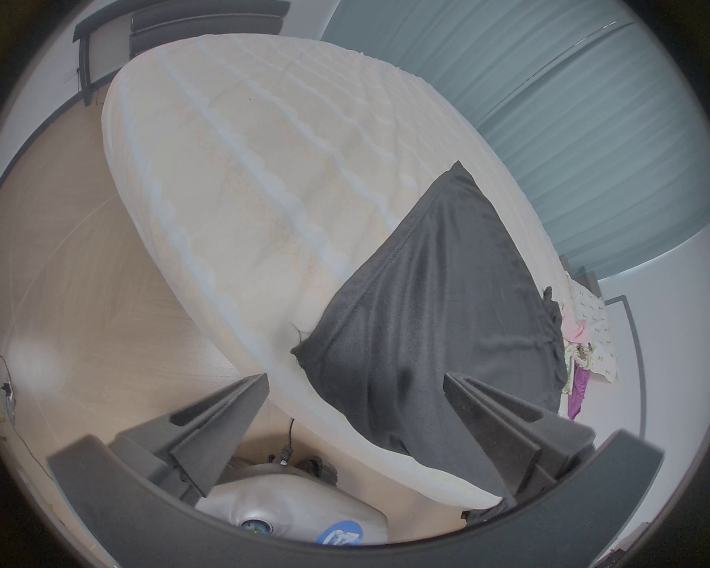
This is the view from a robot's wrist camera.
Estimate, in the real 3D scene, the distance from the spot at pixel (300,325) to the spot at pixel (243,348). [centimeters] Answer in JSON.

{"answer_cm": 3.9}

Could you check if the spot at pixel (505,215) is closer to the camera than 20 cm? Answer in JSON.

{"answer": false}

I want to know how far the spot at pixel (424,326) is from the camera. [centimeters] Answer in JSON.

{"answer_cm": 15.0}

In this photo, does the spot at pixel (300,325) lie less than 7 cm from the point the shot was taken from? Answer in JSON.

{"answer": false}

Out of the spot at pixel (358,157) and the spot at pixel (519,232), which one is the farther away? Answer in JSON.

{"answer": "spot at pixel (519,232)"}

